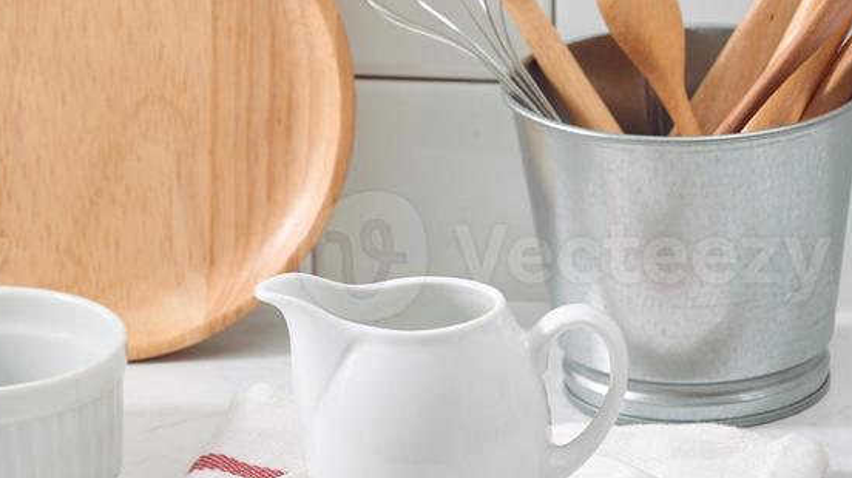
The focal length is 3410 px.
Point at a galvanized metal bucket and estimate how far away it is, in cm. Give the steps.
Location: (693, 247)
Endpoints: (576, 42), (789, 409)
Size in pixels = √((789 - 576)² + (409 - 42)²) = 424 px
True size ≈ 12.5 cm
Distance from the camera = focal length · true size / size in pixels = 3410 · 12.5 / 424 = 100.5 cm
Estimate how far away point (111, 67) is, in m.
1.093
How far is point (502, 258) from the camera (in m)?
1.136
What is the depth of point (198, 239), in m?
1.096
